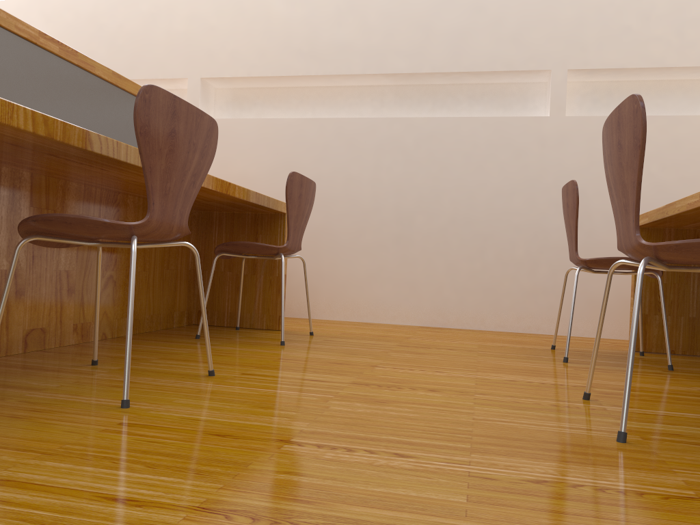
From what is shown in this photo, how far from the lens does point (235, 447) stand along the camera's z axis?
102 cm

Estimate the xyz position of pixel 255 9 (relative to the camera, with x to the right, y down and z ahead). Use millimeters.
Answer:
(-586, -1566, 3749)

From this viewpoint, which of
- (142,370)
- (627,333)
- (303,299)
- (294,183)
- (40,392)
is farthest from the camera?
(303,299)

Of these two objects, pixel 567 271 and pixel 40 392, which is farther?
pixel 567 271

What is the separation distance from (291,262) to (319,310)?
34 centimetres

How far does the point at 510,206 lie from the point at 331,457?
2.66 metres

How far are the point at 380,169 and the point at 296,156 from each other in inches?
20.7

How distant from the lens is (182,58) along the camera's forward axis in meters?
3.85

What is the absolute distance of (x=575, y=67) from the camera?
334 cm

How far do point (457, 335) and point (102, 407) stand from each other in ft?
6.90

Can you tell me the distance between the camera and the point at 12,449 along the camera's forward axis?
37.4 inches

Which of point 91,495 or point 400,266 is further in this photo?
point 400,266

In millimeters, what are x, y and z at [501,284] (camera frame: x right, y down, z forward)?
(849, 125, 3397)

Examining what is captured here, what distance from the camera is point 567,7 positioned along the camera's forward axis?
335 centimetres

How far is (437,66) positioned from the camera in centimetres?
350

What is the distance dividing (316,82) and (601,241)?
195cm

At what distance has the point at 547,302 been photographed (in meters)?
3.34

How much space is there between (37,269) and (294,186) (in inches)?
38.3

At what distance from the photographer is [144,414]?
1.20 meters

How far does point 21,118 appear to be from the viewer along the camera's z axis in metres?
1.22

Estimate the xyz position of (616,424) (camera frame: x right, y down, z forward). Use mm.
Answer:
(576, 350, 1308)

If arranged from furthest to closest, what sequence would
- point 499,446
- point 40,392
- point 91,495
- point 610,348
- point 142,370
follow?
point 610,348 → point 142,370 → point 40,392 → point 499,446 → point 91,495

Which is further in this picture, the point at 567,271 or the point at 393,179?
the point at 393,179
